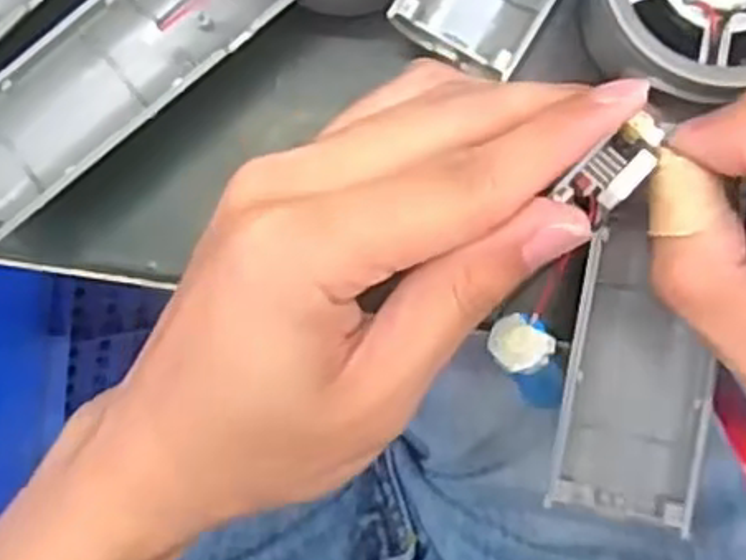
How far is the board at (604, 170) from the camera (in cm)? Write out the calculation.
Edges: (552, 200), (647, 113)
Actual size ≈ 2.8 cm
Size in pixels = √((647 - 552)² + (200 - 113)²) = 129 px
Focal length ≈ 1030 px
Depth = focal length × actual size / size in pixels = 1030 × 2.8 / 129 = 22.4 cm
